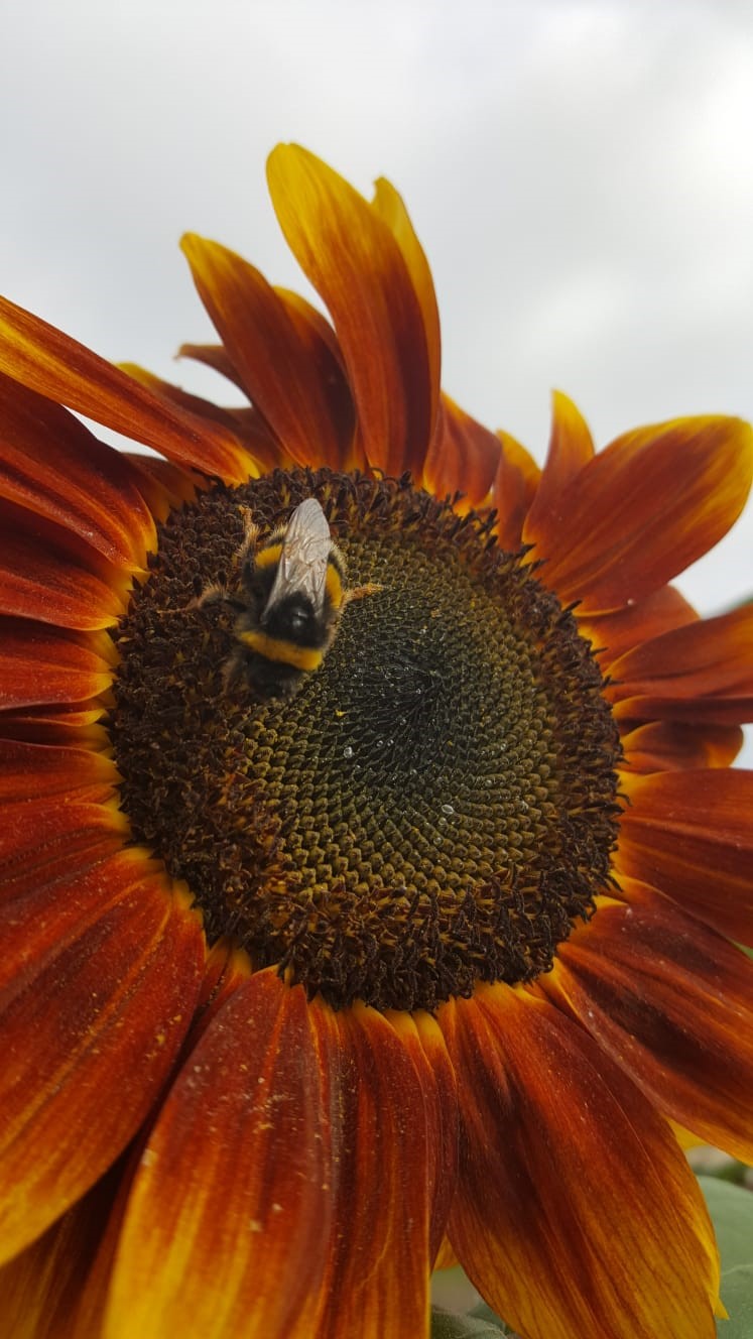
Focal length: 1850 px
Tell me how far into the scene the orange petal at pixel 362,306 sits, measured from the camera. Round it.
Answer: Its depth is about 19 centimeters.
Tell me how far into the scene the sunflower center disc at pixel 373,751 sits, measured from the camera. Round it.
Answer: Its depth is about 17 centimeters.
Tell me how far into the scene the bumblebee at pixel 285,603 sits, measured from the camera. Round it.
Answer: Its depth is about 16 centimeters.
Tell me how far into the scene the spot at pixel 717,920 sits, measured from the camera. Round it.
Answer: Its depth is about 18 centimeters.
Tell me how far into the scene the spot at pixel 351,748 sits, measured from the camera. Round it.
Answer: Its depth is about 17 centimeters.
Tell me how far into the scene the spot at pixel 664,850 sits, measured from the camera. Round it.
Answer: Its depth is about 19 centimeters.
